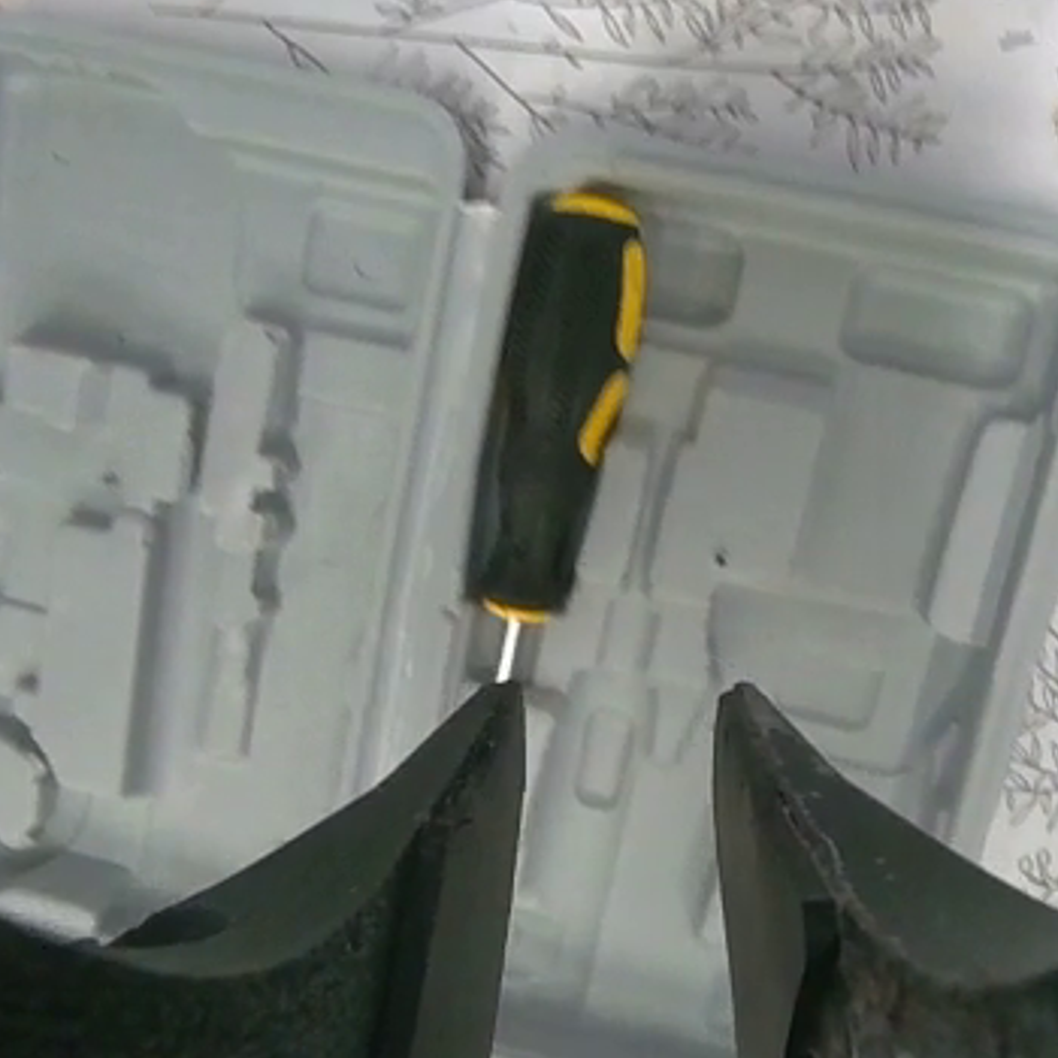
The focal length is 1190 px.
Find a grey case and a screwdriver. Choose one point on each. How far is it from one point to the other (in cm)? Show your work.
Grey case: at (143, 488), depth ≈ 25.8 cm
Screwdriver: at (572, 324), depth ≈ 22.9 cm
Difference across the image ≈ 10.0 cm
Depth difference = 25.8 − 22.9 = 2.9 cm
Total distance = √(difference across the image² + depth difference²) = √(10.0² + 2.9²) = 10.4 cm
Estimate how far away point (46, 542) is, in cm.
27.0
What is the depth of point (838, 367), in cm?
23.9
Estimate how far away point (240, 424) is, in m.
0.25
